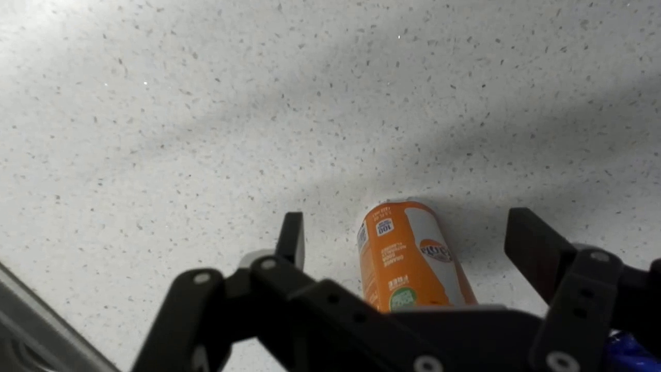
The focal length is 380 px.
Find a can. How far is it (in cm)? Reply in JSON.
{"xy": [405, 253], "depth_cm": 19.6}
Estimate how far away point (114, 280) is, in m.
0.274
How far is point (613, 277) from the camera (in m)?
0.101
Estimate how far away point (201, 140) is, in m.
0.228
